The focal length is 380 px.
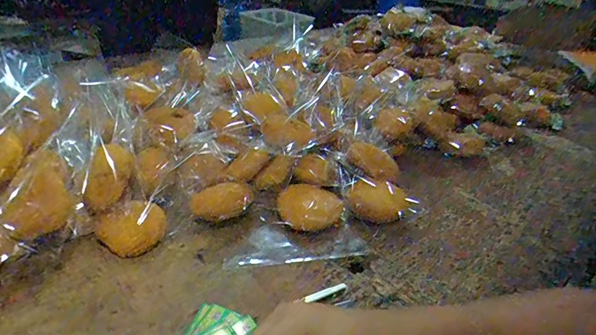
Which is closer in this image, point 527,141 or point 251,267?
point 251,267

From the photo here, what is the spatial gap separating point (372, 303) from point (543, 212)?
1.099 ft

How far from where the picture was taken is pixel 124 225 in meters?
0.484

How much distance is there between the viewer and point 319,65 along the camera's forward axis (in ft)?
3.819

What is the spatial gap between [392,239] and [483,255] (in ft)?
0.380

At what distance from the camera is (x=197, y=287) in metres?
0.445

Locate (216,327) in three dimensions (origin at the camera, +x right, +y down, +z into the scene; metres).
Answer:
(-0.084, 0.164, 0.393)

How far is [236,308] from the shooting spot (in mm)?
422

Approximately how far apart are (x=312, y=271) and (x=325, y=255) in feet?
0.112

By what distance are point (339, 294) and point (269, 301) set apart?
0.262ft

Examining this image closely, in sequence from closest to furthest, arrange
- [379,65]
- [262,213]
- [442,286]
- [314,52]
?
[442,286] < [262,213] < [379,65] < [314,52]

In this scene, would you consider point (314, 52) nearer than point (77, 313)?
No

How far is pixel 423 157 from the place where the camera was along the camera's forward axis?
2.419 ft

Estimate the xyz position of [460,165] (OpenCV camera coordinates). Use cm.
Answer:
(30.6, -0.3, 72.6)

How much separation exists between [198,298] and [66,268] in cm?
17.0

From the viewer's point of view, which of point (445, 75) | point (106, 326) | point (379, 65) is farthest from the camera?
point (379, 65)

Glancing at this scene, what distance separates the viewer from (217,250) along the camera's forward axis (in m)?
0.500

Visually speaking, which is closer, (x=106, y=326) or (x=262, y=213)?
(x=106, y=326)

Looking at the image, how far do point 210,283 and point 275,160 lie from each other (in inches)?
8.11

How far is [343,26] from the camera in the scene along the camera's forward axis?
46.49 inches

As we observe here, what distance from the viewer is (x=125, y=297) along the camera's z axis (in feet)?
1.400

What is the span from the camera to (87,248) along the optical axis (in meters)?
0.484

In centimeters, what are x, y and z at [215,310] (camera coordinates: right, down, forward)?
(-8.9, 15.4, 41.4)
